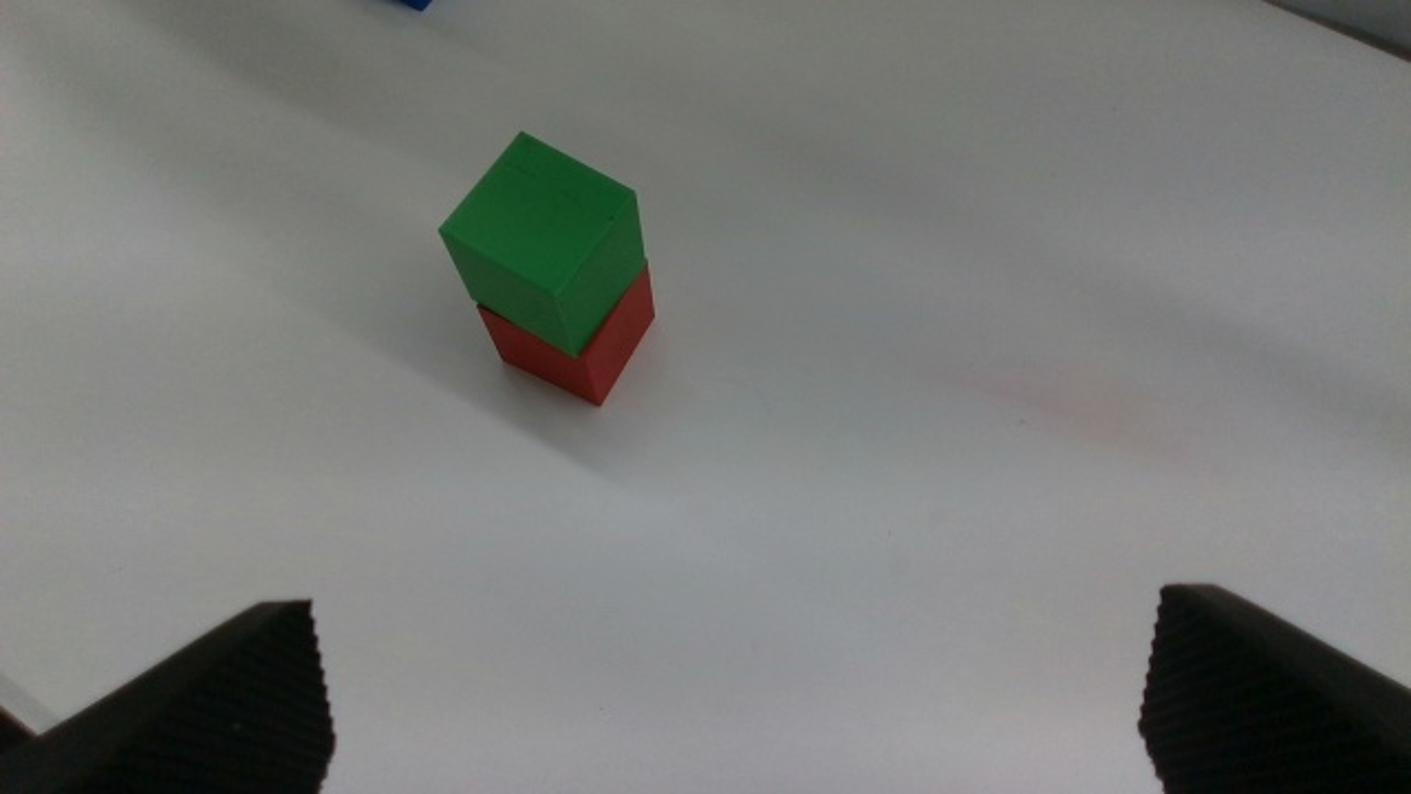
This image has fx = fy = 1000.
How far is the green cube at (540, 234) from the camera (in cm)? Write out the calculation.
Real size ≈ 6.7 cm
Opposite edges: (474, 186), (621, 295)
Size in the image = sqrt((621 - 474)^2 + (295 - 186)^2) = 183 px
Depth = focal length * real size / size in the image = 1000 * 6.7 / 183 = 36.6 cm
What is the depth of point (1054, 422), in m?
0.42
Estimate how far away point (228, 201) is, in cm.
46.8
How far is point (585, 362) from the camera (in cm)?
38.6
